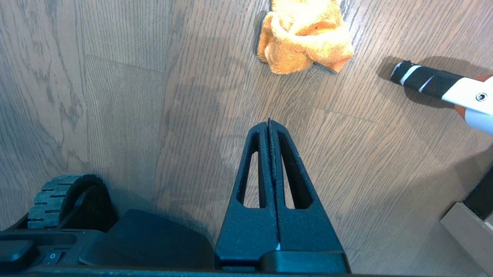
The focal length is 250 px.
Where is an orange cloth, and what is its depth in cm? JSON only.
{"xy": [305, 37], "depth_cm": 30.6}
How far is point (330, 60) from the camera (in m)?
0.35
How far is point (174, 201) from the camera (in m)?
0.52
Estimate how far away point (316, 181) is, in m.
0.49
